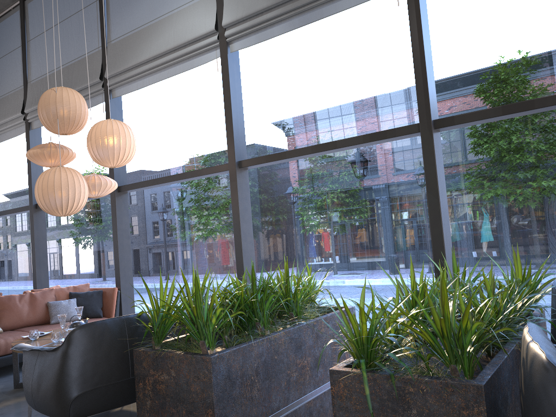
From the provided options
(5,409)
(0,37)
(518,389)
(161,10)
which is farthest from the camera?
(0,37)

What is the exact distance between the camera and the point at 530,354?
5.54ft

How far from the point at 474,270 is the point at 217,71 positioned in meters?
3.35

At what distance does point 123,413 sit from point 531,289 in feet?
9.97

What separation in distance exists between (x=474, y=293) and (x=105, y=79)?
5.68 meters

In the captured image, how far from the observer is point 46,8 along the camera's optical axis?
728 centimetres

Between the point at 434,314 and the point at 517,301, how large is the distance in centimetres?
58

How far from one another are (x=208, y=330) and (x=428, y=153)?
2.25m

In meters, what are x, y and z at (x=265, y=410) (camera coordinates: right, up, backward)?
(-0.08, -1.30, -3.10)

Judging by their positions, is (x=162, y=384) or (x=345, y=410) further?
(x=162, y=384)

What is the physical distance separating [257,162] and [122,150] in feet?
4.33

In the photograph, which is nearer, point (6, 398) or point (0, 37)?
point (6, 398)

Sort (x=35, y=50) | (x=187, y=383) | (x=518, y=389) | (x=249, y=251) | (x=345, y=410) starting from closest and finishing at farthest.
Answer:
(x=345, y=410) → (x=518, y=389) → (x=187, y=383) → (x=249, y=251) → (x=35, y=50)

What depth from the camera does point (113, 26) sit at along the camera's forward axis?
6.30 metres

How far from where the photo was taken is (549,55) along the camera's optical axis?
17937 mm

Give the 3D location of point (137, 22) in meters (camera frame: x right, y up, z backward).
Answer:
(-1.75, 2.32, -6.01)

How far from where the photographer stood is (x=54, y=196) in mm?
4369

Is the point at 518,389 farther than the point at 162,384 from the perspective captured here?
No

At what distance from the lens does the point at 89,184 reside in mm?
4872

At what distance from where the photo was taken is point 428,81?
153 inches

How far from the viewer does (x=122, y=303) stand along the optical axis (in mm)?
6158

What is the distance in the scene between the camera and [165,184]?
590cm

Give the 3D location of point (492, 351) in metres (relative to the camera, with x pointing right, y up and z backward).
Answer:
(1.18, -0.79, -2.64)
